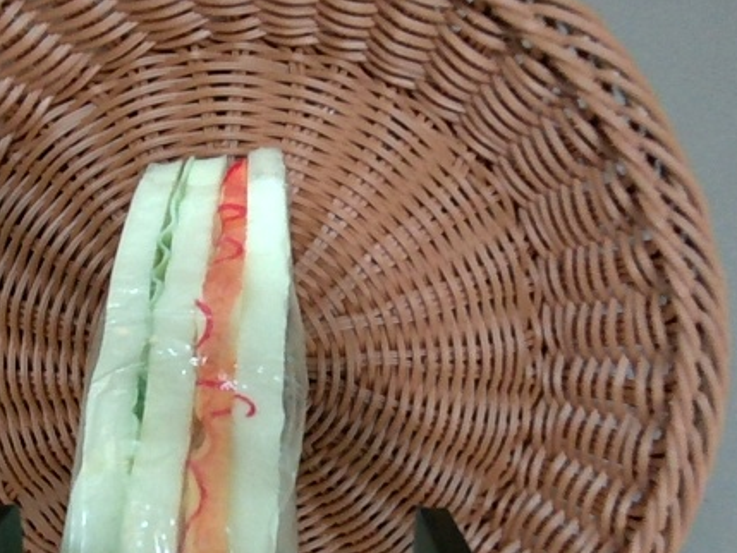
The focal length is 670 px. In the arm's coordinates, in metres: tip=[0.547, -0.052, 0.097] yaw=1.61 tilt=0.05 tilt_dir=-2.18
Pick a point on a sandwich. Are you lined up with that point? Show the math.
Sandwich: pixel (191, 401)
Going straight down, the gripper lands at: (223, 517)
Gap right in the picture ≈ -0.008 m
Gap up in the picture ≈ 0.029 m
Picture right, in the arm's axes = (cos(yaw), sin(yaw)) = (cos(1.61), sin(1.61)) = (-0.039, 0.999)
Picture up, in the arm's axes = (-sin(yaw), cos(yaw)) = (-0.999, -0.039)
Move = gap right * picture right + gap up * picture up = -0.008 * (-0.039, 0.999) + 0.029 * (-0.999, -0.039) = (-0.029, -0.009) m
Goal = tip + move = (0.547, -0.052) + (-0.029, -0.009) = (0.518, -0.061) m
Length of the move = sqrt((-0.029)^2 + (-0.009)^2) = 0.030 m
Lined up (within 0.02 m)? 0.030 >= 0.02, so no
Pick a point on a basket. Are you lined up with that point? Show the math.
Basket: pixel (509, 263)
Going straight down, the gripper lands at: (223, 517)
Gap right in the picture ≈ 0.093 m
Gap up in the picture ≈ 0.055 m
Picture right, in the arm's axes = (cos(yaw), sin(yaw)) = (cos(1.61), sin(1.61)) = (-0.039, 0.999)
Picture up, in the arm's axes = (-sin(yaw), cos(yaw)) = (-0.999, -0.039)
Move = gap right * picture right + gap up * picture up = 0.093 * (-0.039, 0.999) + 0.055 * (-0.999, -0.039) = (-0.059, 0.091) m
Goal = tip + move = (0.547, -0.052) + (-0.059, 0.091) = (0.488, 0.039) m
Length of the move = sqrt((-0.059)^2 + 0.091^2) = 0.108 m
Lined up (within 0.02 m)? 0.108 >= 0.02, so no
